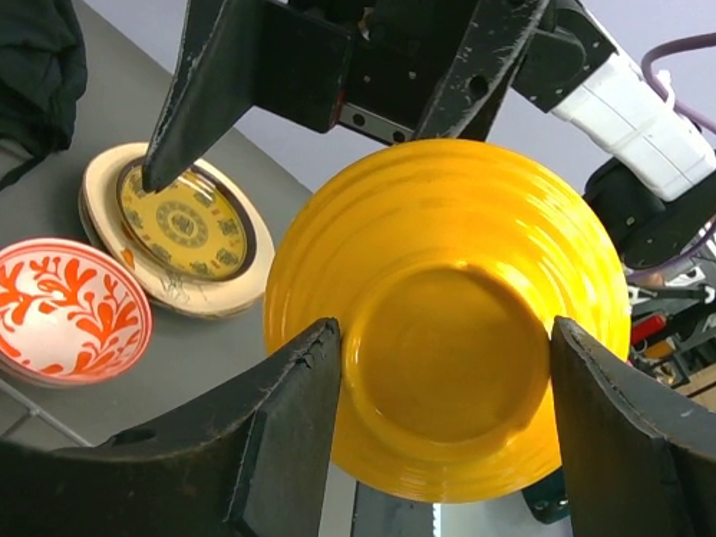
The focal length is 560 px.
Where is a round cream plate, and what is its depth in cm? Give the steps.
Pixel: (195, 243)
Endpoints: (101, 154), (257, 300)
Size in the image = √((257 - 101)² + (300 - 154)²) = 214 px
Physical size ≈ 19.7 cm
Distance from the camera = focal length · physical size / size in the image = 560 · 19.7 / 214 = 51.6 cm
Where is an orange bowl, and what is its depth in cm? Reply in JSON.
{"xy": [62, 313], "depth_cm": 42.8}
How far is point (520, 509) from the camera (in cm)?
80.2
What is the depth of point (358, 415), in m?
0.154
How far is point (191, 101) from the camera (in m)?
0.200
